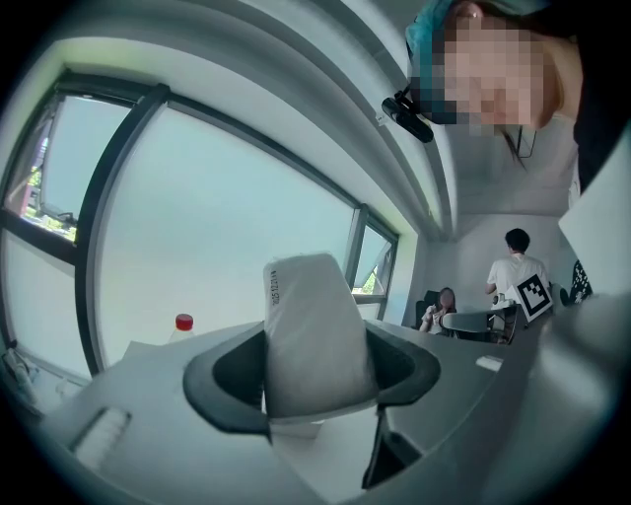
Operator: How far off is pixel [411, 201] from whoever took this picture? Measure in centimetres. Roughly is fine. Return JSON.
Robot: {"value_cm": 143}
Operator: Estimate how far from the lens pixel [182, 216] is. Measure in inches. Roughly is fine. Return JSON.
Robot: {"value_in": 22}
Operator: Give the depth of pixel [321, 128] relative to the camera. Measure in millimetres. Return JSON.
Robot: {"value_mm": 616}
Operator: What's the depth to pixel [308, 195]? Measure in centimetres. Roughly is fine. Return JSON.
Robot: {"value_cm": 104}
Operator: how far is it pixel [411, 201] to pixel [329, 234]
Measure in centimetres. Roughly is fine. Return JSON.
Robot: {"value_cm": 104}
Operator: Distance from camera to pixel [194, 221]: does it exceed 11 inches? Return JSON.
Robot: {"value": true}
